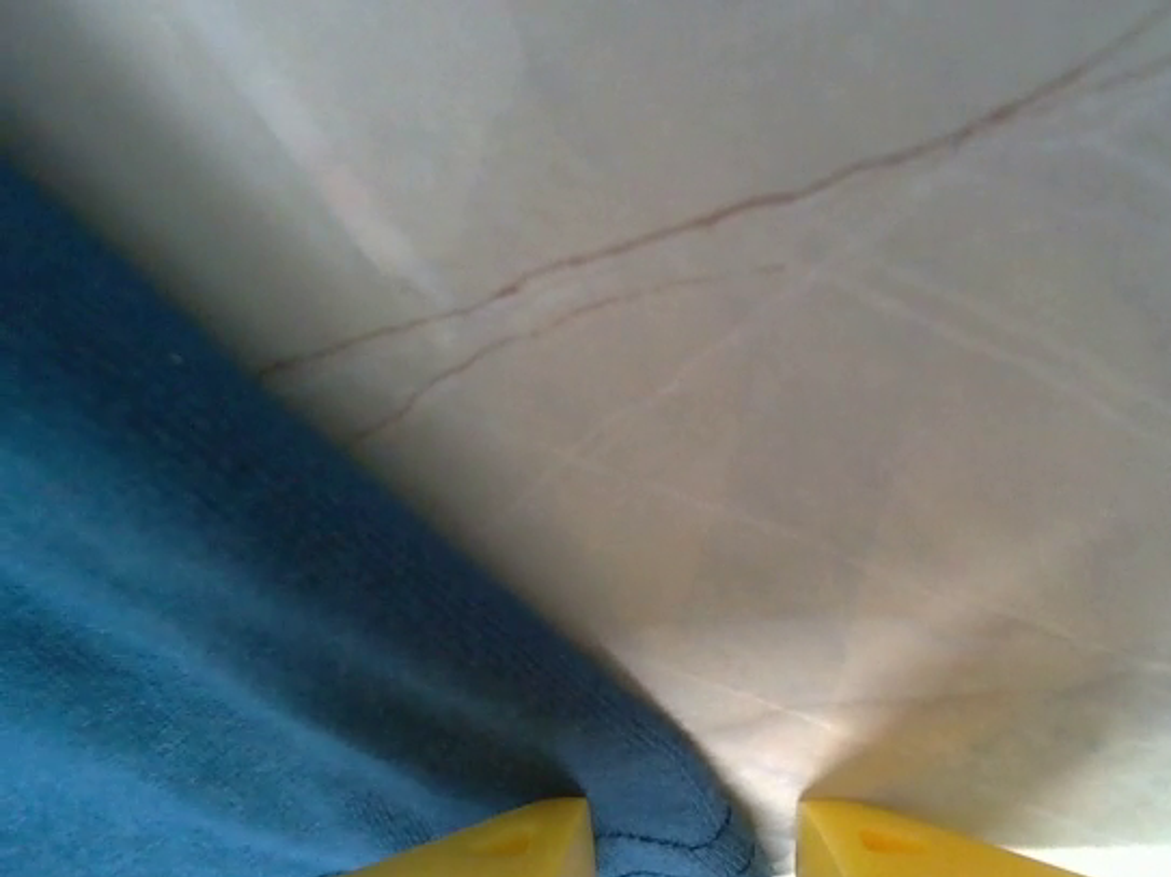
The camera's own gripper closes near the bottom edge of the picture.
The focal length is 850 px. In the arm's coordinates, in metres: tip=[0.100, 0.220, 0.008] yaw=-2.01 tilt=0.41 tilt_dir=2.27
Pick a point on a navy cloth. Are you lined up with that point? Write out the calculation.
Navy cloth: at (266, 688)
Going straight down, the gripper lands at: (693, 839)
Error right in the image ≈ -0.036 m
Error up in the image ≈ 0.028 m
Image right, in the arm's axes = (cos(yaw), sin(yaw)) = (cos(-2.01), sin(-2.01)) = (-0.425, -0.905)
Image up, in the arm's axes = (-sin(yaw), cos(yaw)) = (0.905, -0.425)
Move = error right × image right + error up × image up = -0.036 × (-0.425, -0.905) + 0.028 × (0.905, -0.425) = (0.041, 0.021) m
Target = tip + move = (0.100, 0.220) + (0.041, 0.021) = (0.141, 0.241) m
Length of the move = √(0.041² + 0.021²) = 0.046 m
Lined up (within 0.02 m)? 0.046 ≥ 0.02, so no
